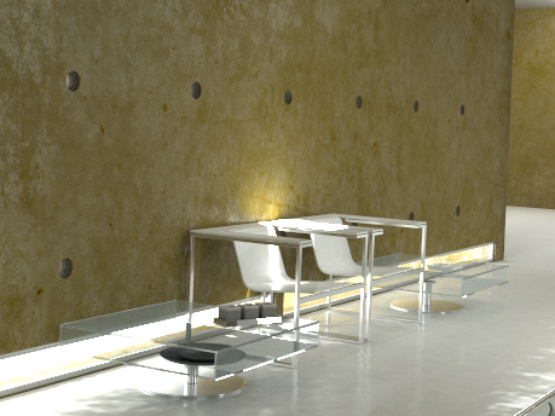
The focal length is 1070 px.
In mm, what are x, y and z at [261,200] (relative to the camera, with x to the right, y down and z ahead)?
(-96, -51, 6702)

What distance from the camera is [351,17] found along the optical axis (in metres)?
7.52

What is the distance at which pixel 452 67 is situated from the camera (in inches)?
361

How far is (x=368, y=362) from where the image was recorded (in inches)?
233

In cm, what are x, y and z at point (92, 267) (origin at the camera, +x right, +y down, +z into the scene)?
(-92, 29, 541)

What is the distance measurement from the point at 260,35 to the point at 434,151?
9.43 ft

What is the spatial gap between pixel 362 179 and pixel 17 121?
3.47 m

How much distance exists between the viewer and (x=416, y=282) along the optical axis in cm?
768

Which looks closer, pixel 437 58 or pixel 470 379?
pixel 470 379

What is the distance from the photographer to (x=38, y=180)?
16.5ft

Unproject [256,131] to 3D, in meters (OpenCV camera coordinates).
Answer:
(-0.13, -0.47, 6.59)

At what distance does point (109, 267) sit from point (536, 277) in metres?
5.02

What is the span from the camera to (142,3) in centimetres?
555

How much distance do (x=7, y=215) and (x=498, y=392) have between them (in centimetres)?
251

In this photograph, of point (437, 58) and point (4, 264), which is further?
point (437, 58)

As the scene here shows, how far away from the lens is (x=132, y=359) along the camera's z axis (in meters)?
5.01

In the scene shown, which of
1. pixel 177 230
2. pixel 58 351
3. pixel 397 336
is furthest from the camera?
pixel 397 336

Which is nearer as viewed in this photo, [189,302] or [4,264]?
[4,264]

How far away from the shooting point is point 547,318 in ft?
24.4

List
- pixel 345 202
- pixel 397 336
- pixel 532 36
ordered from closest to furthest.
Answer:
pixel 397 336
pixel 345 202
pixel 532 36

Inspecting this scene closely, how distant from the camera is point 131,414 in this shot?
478 cm

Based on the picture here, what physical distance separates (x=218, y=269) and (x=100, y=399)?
1.52m

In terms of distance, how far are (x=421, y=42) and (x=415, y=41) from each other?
120mm
